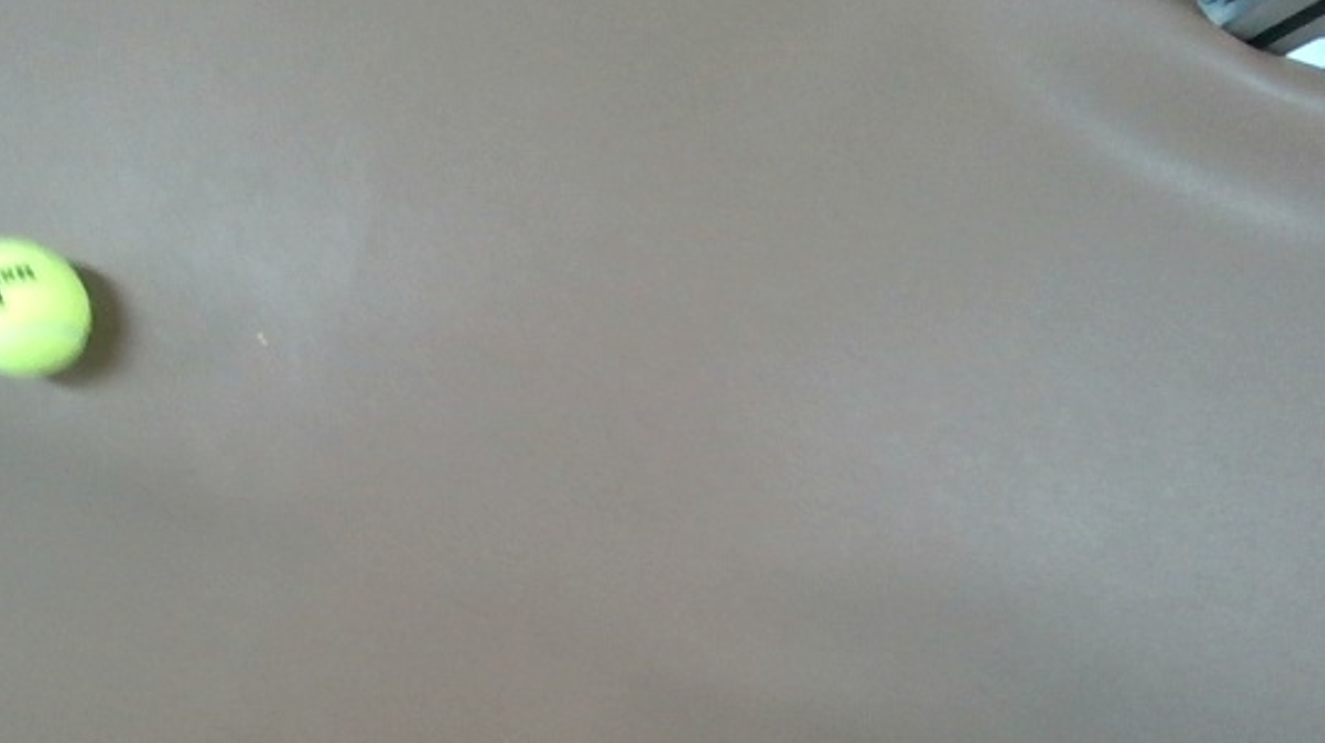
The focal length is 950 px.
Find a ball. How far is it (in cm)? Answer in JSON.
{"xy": [13, 300], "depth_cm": 47.6}
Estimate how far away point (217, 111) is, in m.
0.520
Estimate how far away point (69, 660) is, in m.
0.553
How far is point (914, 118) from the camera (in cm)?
50.5
